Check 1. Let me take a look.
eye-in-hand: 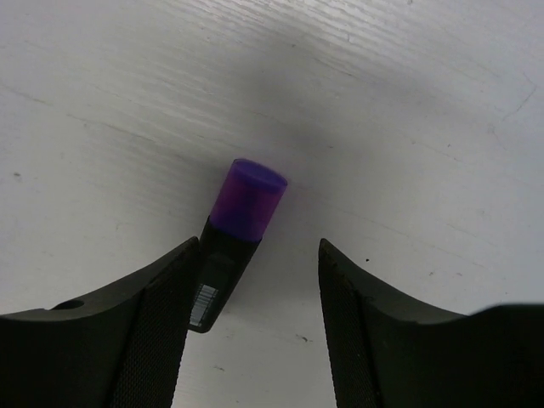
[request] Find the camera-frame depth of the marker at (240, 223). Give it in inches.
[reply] 6.0 inches.
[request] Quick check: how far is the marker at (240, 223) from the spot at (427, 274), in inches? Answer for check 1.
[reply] 4.2 inches.
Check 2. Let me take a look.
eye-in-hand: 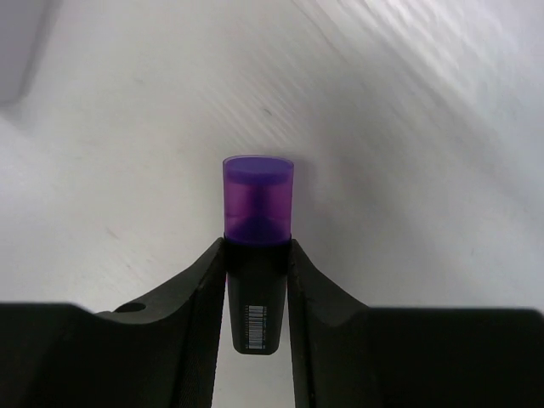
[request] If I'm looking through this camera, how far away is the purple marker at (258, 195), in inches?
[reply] 5.0 inches.
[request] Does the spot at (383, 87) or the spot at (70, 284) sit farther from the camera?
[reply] The spot at (70, 284).
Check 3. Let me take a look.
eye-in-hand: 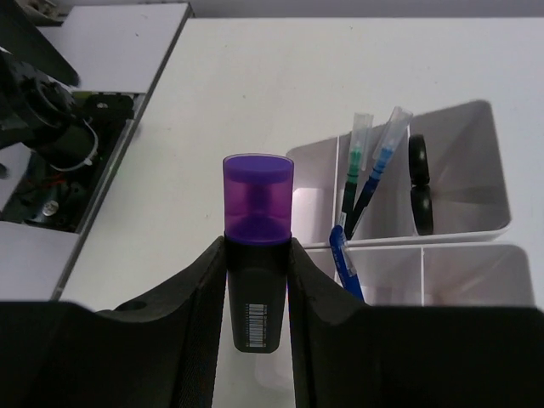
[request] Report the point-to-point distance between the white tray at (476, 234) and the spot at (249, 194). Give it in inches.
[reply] 5.4 inches.
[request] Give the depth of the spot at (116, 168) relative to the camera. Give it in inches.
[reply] 16.4 inches.
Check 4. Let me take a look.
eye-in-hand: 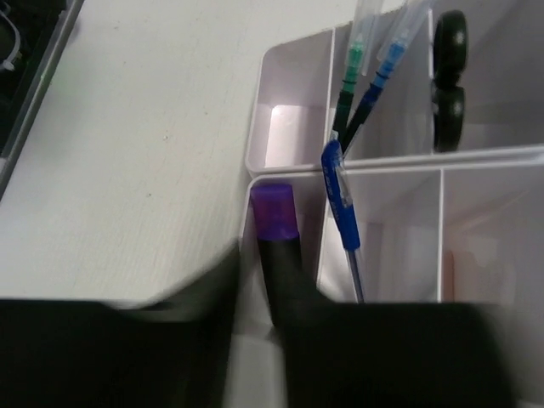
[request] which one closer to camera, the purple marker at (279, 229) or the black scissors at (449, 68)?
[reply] The black scissors.
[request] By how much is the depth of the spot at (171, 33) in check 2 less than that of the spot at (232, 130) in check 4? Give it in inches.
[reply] 5.4 inches.
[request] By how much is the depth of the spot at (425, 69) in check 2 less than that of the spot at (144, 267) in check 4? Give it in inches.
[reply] 5.2 inches.
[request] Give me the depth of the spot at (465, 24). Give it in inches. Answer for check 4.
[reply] 5.3 inches.
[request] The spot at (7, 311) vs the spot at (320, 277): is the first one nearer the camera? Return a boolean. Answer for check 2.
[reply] True
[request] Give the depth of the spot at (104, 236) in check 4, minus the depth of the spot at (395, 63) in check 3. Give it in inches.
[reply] -5.5 inches.
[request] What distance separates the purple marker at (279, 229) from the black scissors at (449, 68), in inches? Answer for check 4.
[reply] 4.5 inches.
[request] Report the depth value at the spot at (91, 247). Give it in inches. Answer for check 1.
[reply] 7.0 inches.
